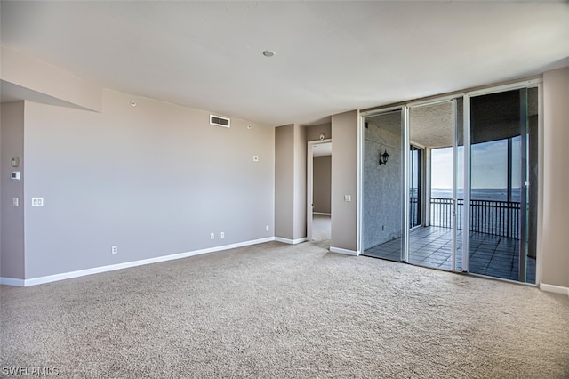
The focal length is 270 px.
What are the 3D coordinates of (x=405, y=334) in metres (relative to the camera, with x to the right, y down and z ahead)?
(1.12, 1.34, 2.53)

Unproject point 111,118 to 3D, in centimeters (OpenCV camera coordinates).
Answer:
(-274, -112, 432)

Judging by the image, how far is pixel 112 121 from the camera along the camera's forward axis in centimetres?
433

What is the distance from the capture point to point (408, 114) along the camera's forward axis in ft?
16.1

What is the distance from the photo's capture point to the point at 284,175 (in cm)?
671

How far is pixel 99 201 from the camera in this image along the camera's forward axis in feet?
13.9

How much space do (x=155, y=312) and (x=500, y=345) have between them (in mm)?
3296

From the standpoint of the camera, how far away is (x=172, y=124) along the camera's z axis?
501 centimetres

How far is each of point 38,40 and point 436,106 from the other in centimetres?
570

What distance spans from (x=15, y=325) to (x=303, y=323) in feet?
9.19

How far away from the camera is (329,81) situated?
387cm

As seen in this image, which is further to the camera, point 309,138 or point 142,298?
point 309,138

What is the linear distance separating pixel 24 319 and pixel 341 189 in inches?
197

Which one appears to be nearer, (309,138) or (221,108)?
(221,108)

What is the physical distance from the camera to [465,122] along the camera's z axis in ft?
14.0

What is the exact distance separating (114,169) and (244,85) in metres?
2.47

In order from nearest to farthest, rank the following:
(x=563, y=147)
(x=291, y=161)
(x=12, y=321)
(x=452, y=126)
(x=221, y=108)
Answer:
1. (x=12, y=321)
2. (x=563, y=147)
3. (x=452, y=126)
4. (x=221, y=108)
5. (x=291, y=161)

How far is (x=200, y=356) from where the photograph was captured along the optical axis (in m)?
2.18

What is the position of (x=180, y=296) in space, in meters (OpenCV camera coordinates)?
(-1.29, 1.32, 3.36)

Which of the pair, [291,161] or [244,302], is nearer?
[244,302]

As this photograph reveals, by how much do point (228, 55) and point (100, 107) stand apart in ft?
7.95

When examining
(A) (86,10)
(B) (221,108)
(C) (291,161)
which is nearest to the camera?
(A) (86,10)

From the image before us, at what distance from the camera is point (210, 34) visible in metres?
2.67
